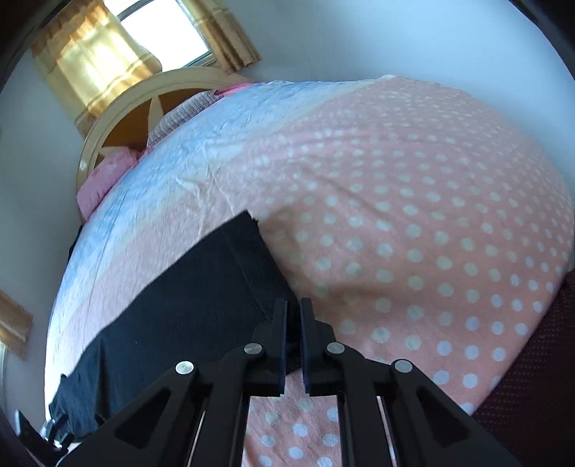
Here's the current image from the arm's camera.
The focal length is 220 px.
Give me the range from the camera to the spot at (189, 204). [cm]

32.7

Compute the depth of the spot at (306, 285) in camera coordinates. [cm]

14.6

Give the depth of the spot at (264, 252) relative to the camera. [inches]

6.5

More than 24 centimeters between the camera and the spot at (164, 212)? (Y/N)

Y.

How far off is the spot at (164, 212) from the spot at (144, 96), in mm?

1575

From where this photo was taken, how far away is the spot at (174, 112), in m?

1.157

